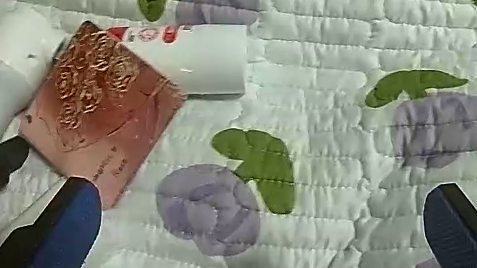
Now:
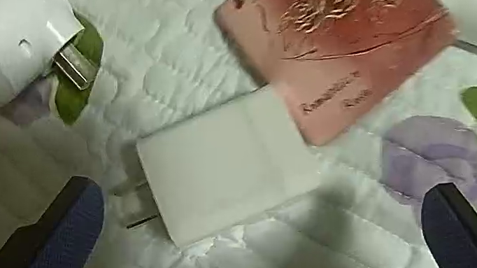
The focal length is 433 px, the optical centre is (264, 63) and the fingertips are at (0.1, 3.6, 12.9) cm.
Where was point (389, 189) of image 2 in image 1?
[173, 231]
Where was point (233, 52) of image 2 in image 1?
[37, 156]
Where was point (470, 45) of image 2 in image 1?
[216, 95]
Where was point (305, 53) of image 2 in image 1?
[78, 144]
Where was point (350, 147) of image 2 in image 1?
[133, 206]
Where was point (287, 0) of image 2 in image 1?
[57, 107]
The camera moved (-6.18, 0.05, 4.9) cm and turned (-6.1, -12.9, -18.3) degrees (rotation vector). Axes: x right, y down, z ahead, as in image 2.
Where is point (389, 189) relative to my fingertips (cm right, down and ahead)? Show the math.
Match in image 1: (173, 231)
Lens distortion: too large to triangulate
Estimated depth: about 14.2 cm
Right of the camera: about 4.3 cm
Down from the camera: about 4.4 cm
Offset = (right, down, depth) - fingertips = (4.3, 4.4, 14.2) - (0.1, 3.6, 12.9) = (4.2, 0.8, 1.3) cm
Would closing now pinch that exact spot? maybe
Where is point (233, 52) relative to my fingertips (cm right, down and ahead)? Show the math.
Match in image 1: (37, 156)
Lens distortion: too large to triangulate
Estimated depth: about 16.4 cm
Right of the camera = (x - centre x) * depth / focal length = (233 - 264) * 16.4 / 433 = -1.2 cm
Down from the camera = (y - centre y) * depth / focal length = (52 - 63) * 16.4 / 433 = -0.4 cm
Offset = (right, down, depth) - fingertips = (-1.2, -0.4, 16.4) - (0.1, 3.6, 12.9) = (-1.3, -4.0, 3.5) cm
Would closing now pinch that exact spot? no
